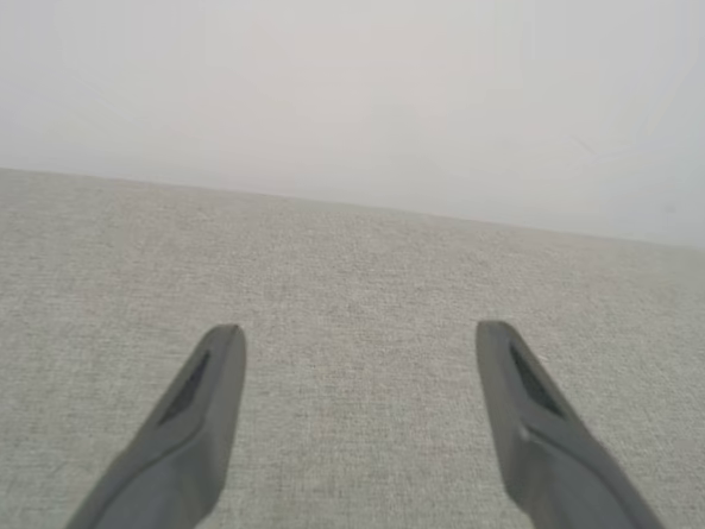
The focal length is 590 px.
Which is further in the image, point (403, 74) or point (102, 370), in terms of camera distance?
point (403, 74)

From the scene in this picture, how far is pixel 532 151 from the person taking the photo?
2.042 ft

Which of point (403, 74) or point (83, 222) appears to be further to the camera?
point (403, 74)

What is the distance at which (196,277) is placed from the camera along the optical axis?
29.4 centimetres

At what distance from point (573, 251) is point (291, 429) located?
214 millimetres

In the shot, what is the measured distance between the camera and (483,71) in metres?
0.567

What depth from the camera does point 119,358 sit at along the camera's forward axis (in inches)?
9.62

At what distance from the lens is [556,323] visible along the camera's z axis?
288 mm

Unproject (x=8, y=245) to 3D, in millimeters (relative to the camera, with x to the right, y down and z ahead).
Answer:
(-178, -10, 305)

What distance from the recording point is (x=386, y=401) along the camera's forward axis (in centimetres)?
23.9

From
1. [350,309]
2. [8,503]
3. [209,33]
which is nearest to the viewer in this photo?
[8,503]

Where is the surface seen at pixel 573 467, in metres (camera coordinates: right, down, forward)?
(0.027, 0.025, 0.072)

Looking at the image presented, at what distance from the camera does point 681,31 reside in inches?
22.03

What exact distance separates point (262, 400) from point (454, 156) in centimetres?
44.3

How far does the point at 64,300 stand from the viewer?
0.272 metres

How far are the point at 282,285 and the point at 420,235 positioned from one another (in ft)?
0.318

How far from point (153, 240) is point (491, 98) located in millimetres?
396

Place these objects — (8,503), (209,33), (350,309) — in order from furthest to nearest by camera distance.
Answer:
(209,33) → (350,309) → (8,503)

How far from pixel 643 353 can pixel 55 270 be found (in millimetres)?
288

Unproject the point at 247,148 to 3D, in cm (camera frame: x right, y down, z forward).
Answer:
(-10.5, -11.9, 59.0)

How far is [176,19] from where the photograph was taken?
1.689 feet

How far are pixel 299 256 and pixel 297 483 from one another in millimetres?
138

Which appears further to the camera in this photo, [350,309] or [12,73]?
[12,73]
